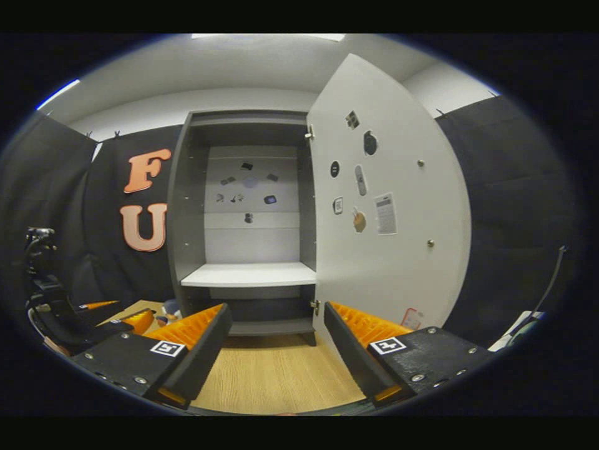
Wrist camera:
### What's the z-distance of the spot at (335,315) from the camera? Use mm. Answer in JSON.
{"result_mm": 111}

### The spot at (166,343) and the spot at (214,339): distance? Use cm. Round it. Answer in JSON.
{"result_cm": 4}

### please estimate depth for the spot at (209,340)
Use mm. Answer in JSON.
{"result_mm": 74}

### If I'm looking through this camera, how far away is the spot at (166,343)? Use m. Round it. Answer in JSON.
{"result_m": 0.05}

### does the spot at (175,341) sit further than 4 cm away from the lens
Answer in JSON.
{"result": true}

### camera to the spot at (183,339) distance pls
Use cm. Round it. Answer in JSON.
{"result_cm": 6}

